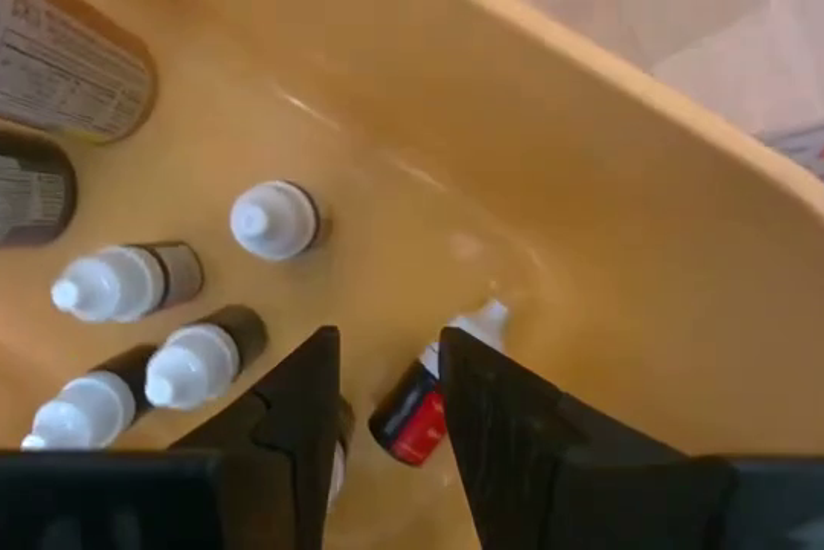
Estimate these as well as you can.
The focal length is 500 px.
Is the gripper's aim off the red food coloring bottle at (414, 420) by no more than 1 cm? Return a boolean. false
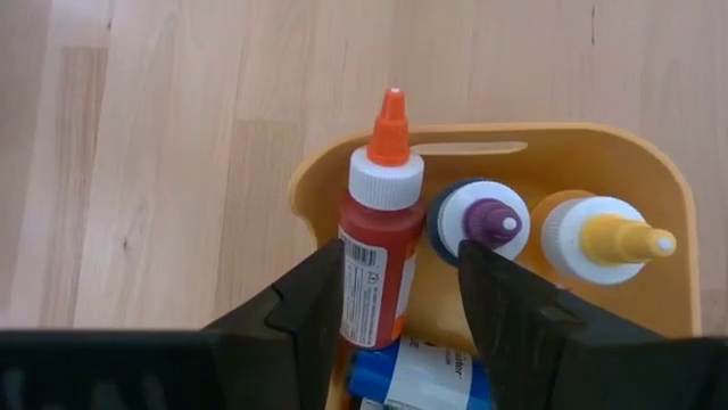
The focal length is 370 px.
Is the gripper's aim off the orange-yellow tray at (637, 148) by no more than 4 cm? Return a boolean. false
